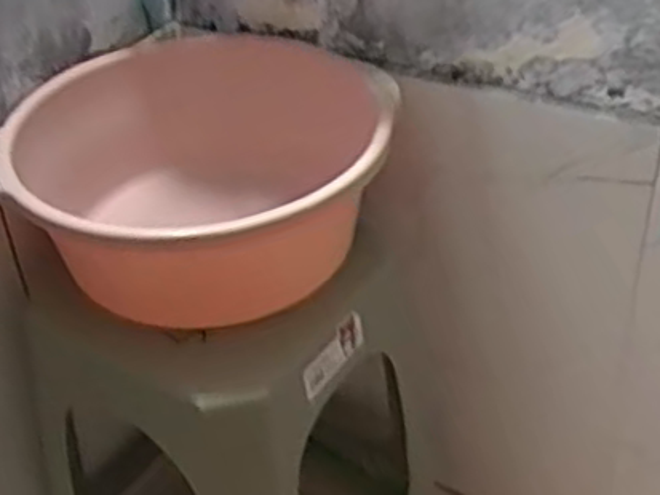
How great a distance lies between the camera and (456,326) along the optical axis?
1.160 m

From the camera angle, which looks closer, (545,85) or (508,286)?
(545,85)

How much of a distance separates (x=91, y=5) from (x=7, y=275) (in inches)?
12.69

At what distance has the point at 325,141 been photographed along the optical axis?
97.8 centimetres

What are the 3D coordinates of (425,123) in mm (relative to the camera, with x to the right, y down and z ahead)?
(99, -128, 961)

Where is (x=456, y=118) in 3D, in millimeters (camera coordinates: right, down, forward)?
(127, -130, 940)

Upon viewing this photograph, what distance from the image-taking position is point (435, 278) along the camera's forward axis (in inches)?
44.62

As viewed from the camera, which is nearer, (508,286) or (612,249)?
(612,249)

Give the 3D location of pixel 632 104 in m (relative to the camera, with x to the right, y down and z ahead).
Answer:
(0.275, -0.131, 0.855)

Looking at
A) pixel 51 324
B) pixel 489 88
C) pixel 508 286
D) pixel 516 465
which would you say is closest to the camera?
pixel 51 324

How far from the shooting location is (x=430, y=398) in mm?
1201

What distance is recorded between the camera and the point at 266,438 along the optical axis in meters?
0.839

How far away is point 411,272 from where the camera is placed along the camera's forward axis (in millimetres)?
1141

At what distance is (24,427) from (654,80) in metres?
0.678

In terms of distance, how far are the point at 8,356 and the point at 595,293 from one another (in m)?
0.616

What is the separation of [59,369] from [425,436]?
0.551 m

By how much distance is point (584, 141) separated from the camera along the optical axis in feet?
2.939

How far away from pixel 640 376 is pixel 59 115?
0.696 m

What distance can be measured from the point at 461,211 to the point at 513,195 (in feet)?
0.271

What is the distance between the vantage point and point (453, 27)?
0.915 meters

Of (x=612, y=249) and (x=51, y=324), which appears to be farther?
(x=612, y=249)

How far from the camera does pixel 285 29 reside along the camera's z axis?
994mm

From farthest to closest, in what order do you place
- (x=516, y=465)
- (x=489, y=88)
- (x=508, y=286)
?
(x=516, y=465) → (x=508, y=286) → (x=489, y=88)
